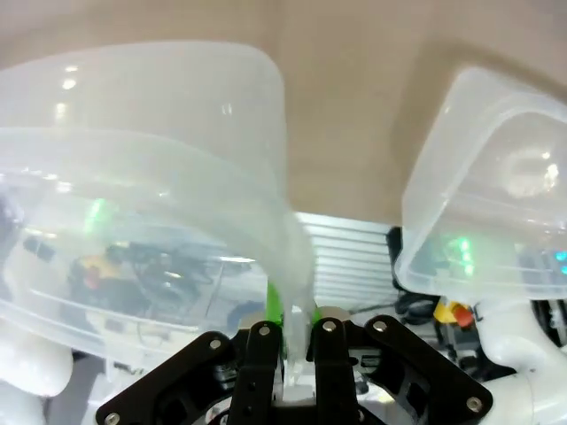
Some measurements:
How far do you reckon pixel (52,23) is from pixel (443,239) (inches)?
18.9 inches
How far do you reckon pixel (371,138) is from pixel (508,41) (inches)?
6.2 inches
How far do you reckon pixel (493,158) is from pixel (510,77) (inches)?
3.6 inches
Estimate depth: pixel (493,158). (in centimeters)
27.6 centimeters
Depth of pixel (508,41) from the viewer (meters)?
0.188 meters
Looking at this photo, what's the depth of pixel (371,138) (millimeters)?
280 millimeters
